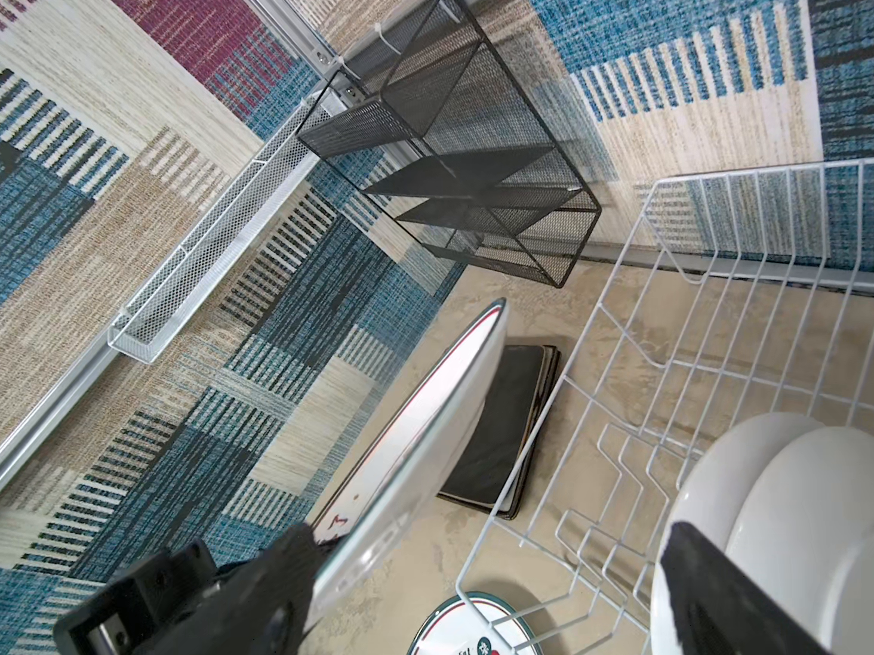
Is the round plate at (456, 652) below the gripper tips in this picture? yes
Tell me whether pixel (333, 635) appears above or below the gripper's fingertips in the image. below
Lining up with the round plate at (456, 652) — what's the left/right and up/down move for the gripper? left 0.035m, down 0.403m
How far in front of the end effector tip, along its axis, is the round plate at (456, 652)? ~0.174m
